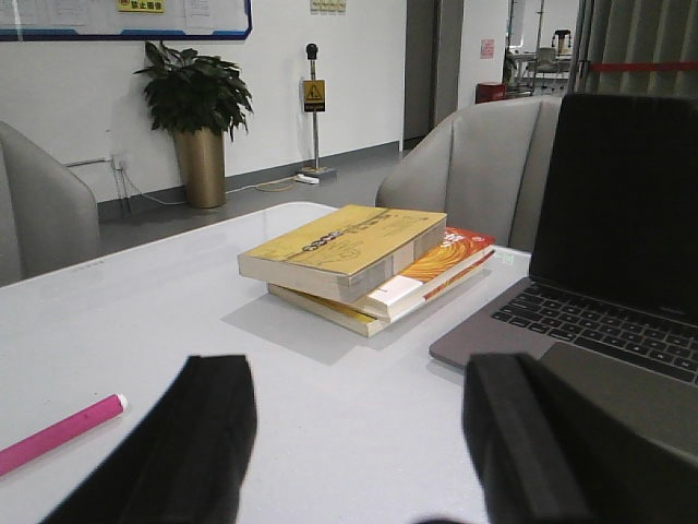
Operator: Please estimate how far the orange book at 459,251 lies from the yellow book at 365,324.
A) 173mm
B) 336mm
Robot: A)
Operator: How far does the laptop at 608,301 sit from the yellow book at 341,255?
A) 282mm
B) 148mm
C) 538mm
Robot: A)
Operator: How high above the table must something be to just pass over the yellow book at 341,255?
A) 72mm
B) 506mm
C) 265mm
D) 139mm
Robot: A)
